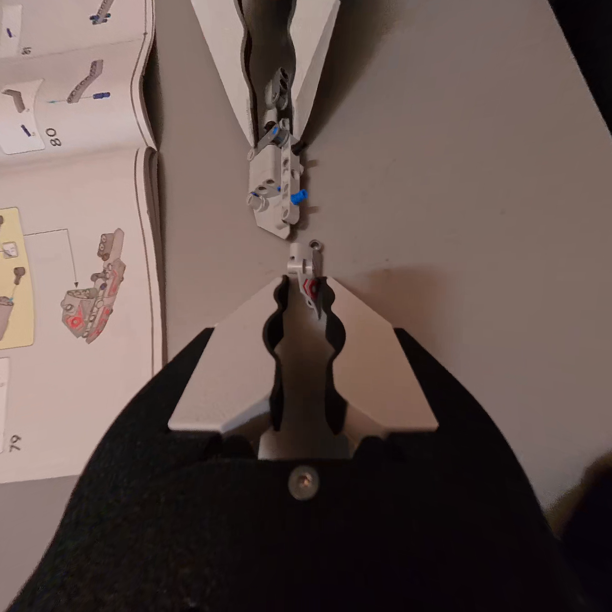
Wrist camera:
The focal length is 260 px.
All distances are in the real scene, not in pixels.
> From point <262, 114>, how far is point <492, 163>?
It's about 15.3 centimeters.
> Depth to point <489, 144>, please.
Maybe 16.3 centimeters.
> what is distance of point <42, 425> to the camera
Its depth is about 14.8 centimeters.
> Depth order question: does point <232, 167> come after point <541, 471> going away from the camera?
Yep
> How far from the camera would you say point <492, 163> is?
Roughly 16.0 centimeters from the viewpoint.
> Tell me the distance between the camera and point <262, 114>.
17.4 centimeters.
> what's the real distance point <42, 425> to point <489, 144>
Somewhere around 31.8 centimeters.
